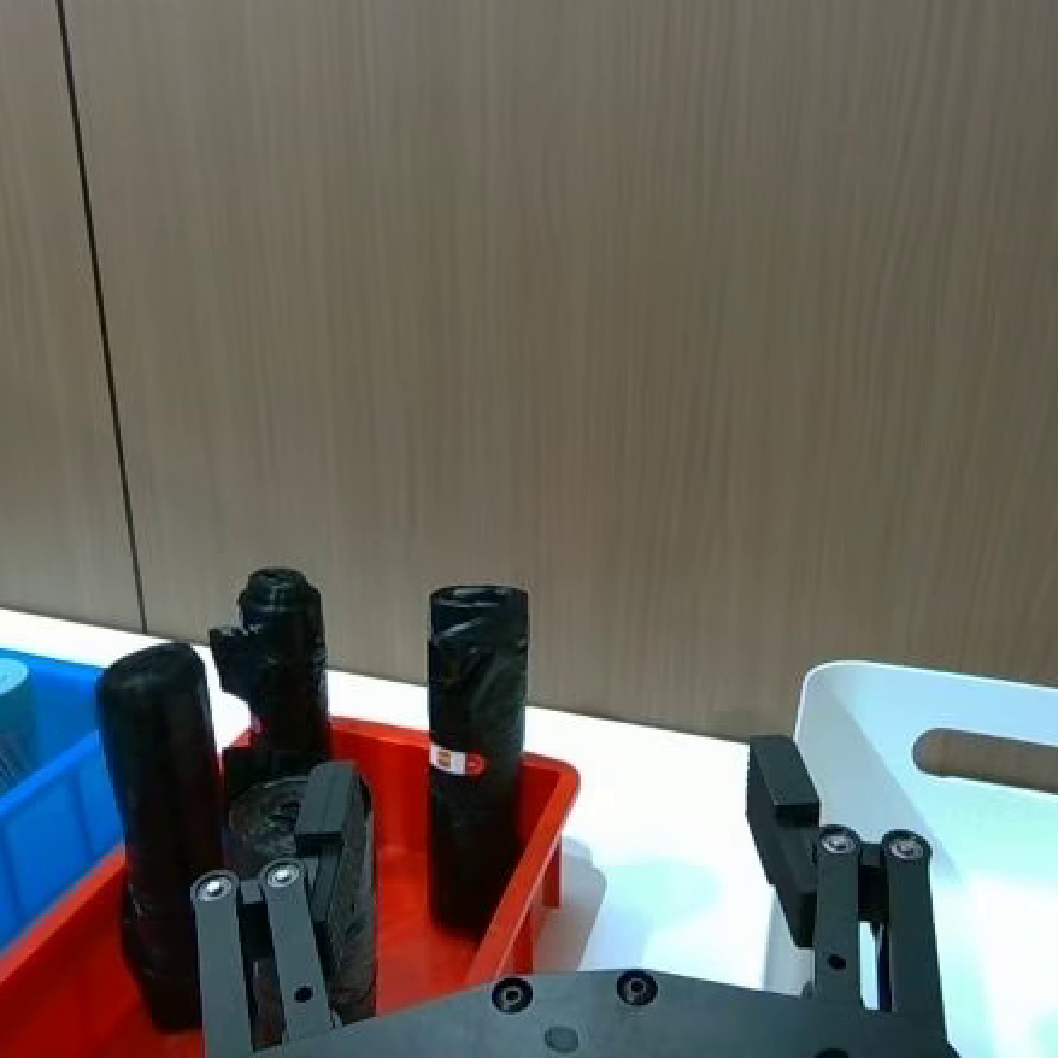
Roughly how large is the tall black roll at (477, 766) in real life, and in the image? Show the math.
Physical size ≈ 16.4 cm
Opposite edges: (477, 586), (477, 931)
Apparent size = 931 - 586 = 345 px
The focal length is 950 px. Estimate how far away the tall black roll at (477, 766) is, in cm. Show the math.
Distance = focal length × physical size / apparent size = 950 × 16.4 / 345 = 45.2 cm
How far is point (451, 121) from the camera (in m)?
0.55
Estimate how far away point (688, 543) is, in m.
0.59
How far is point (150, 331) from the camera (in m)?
0.66
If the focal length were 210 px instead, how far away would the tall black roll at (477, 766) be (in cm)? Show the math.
Distance = focal length × physical size / apparent size = 210 × 16.4 / 345 = 10.0 cm
